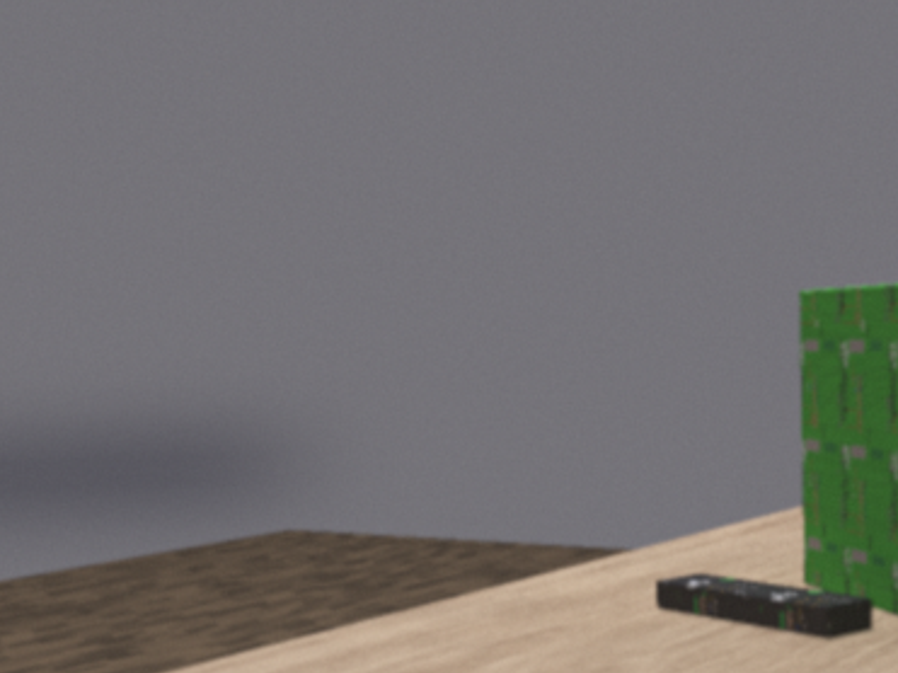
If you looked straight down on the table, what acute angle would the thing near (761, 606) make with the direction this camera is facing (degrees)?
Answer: 34°
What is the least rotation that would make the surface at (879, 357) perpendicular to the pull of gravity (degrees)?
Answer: 90°
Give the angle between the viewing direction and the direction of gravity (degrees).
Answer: 90°
